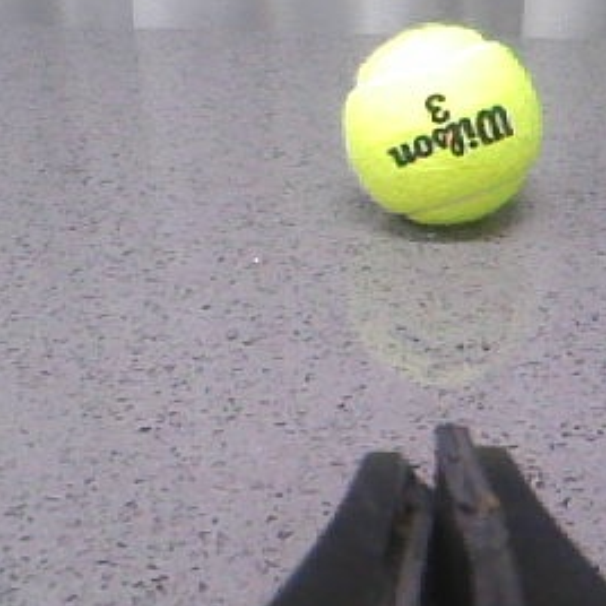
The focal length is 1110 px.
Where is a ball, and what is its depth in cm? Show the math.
Pixel: (439, 116)
Edge pixels: (398, 213), (485, 39)
Span in pixels = sqrt((485 - 398)**2 + (213 - 39)**2) = 195 px
Physical span ~ 6.5 cm
Depth = focal length * physical span / span in pixels = 1110 * 6.5 / 195 = 37.0 cm
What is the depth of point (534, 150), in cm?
37.9
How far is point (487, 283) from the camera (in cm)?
34.9
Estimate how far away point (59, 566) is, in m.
0.23
